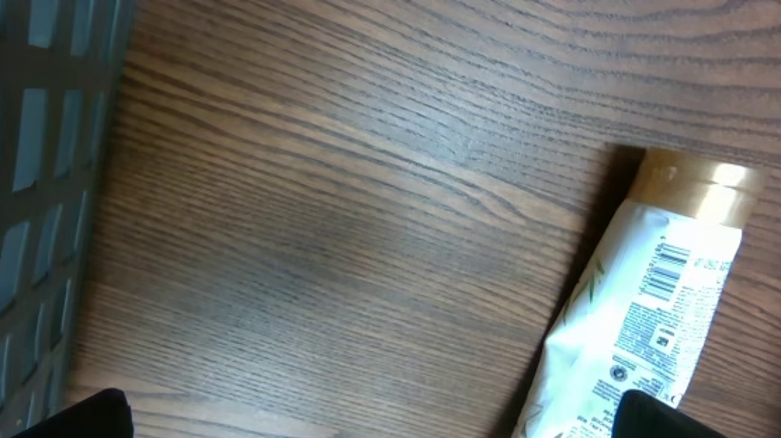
Is the tube at pixel (622, 344) leftward or rightward of the gripper?
A. right
B. left
-> A. right
In the approach direction, what's the distance between the fingertips and the tube at pixel (622, 344)?
A. 4.9 in
B. 2.4 in
-> A. 4.9 in
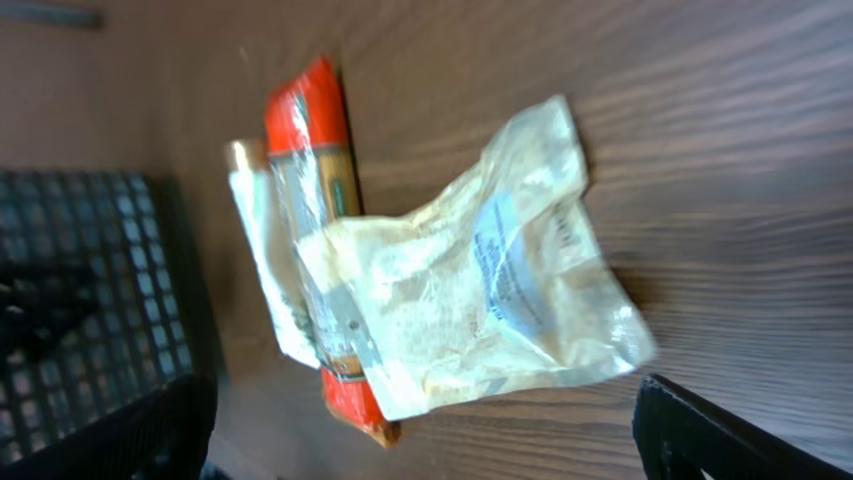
Is the red-ended packet at pixel (307, 120) leftward or rightward of the gripper?
A. right
B. left
-> B. left
In the approach direction, what's the distance between the fingertips and the red-ended packet at pixel (307, 120)?
A. 15.2 in
B. 6.7 in
C. 10.1 in
-> C. 10.1 in
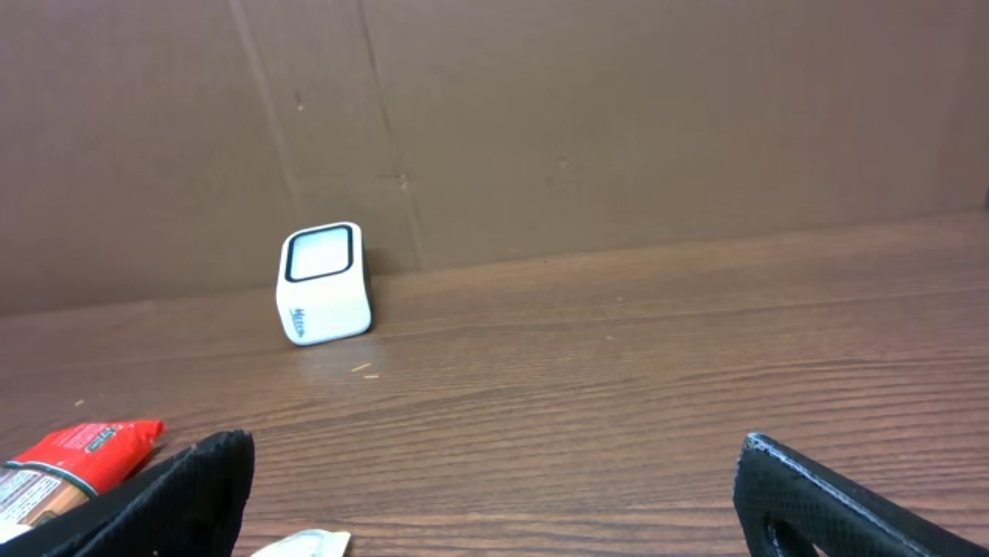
Is the red-topped packet at pixel (73, 466) leftward or rightward of the gripper?
A. left
B. right
-> A. left
In the approach direction, what's the distance between the fingertips and the red-topped packet at pixel (73, 466)?
A. 28.1 in
B. 14.4 in
C. 7.4 in
D. 3.8 in
-> C. 7.4 in
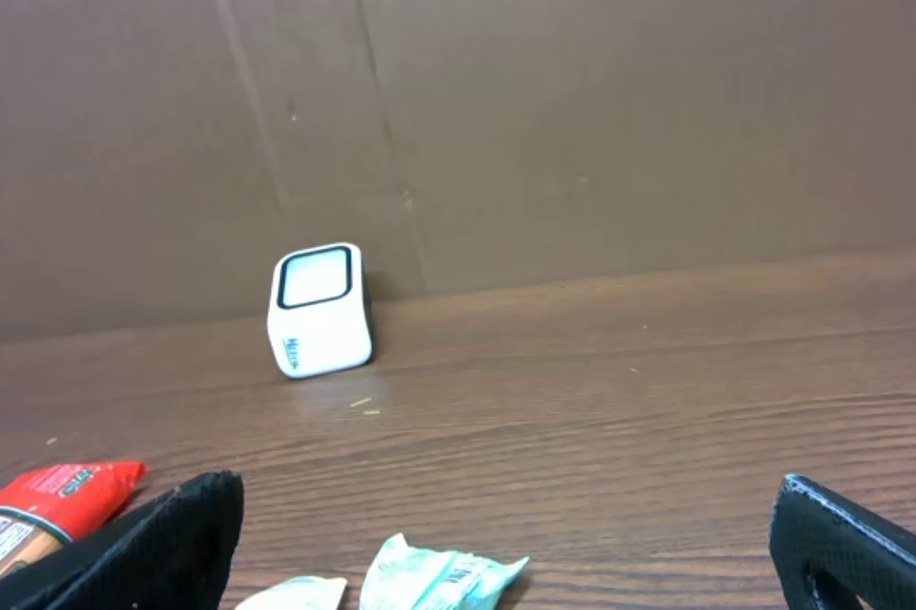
Is the red-topped packet at pixel (60, 500) leftward or rightward of the gripper?
A. right
B. left
-> B. left
In the approach direction, what's the distance between the fingertips and the red-topped packet at pixel (60, 500)?
A. 13.0 in
B. 7.8 in
C. 21.8 in
D. 36.6 in
-> B. 7.8 in
